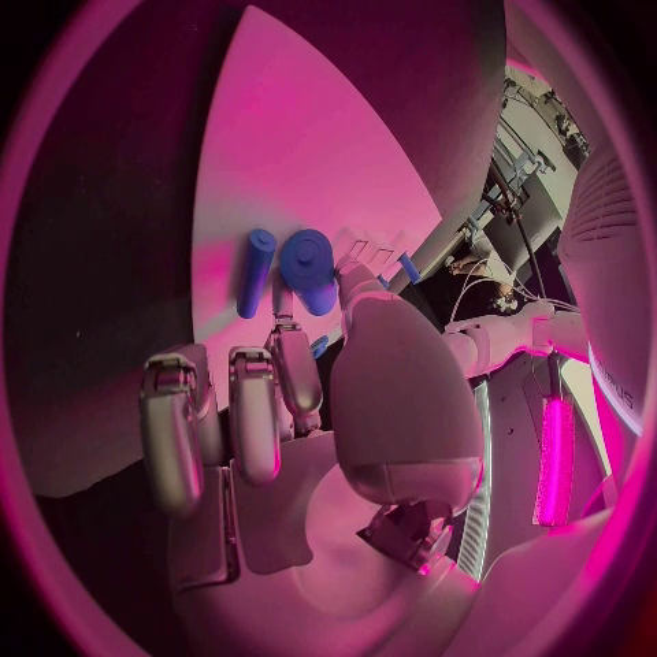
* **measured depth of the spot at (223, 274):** 9.4 cm.
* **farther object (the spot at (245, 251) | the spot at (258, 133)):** The spot at (245, 251).
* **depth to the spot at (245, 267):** 9.2 cm.
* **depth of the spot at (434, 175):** 15.9 cm.
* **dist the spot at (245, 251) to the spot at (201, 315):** 4.6 cm.
